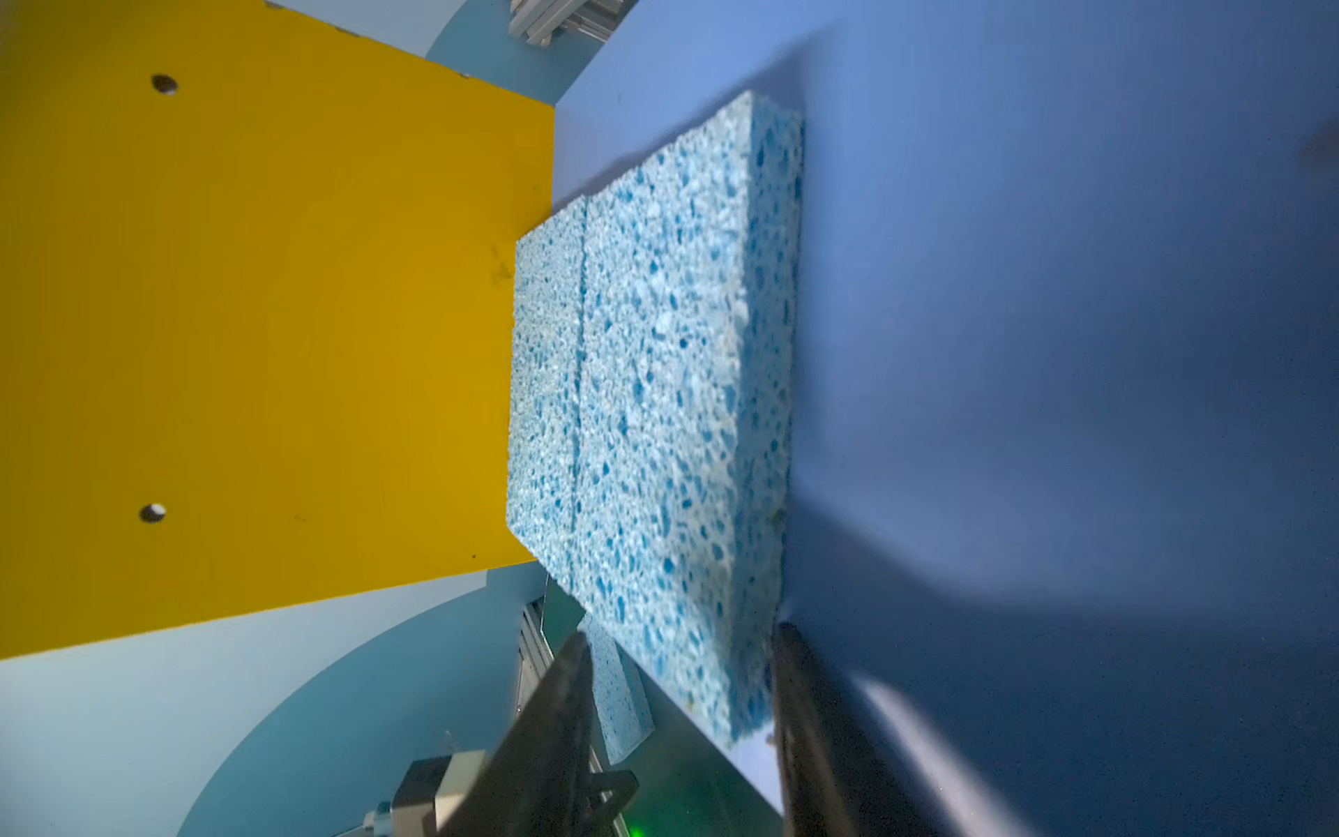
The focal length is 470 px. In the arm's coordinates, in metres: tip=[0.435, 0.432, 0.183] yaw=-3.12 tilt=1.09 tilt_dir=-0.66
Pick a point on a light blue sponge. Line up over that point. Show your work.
Light blue sponge: pixel (621, 695)
Going straight down, the gripper lands at: (696, 646)
Gap right in the picture ~ -0.324 m
Gap up in the picture ~ -0.172 m
Picture right, in the arm's axes = (cos(yaw), sin(yaw)) = (cos(-3.12), sin(-3.12)) = (-1.000, -0.022)
Picture up, in the arm's axes = (-sin(yaw), cos(yaw)) = (0.022, -1.000)
Move = gap right * picture right + gap up * picture up = -0.324 * (-1.000, -0.022) + (-0.172) * (0.022, -1.000) = (0.320, 0.179) m
New position = tip + move = (0.435, 0.432) + (0.320, 0.179) = (0.755, 0.611) m
Distance to move = sqrt(0.320**2 + 0.179**2) = 0.367 m
Lined up already (within 0.02 m)? 0.367 >= 0.02, so no
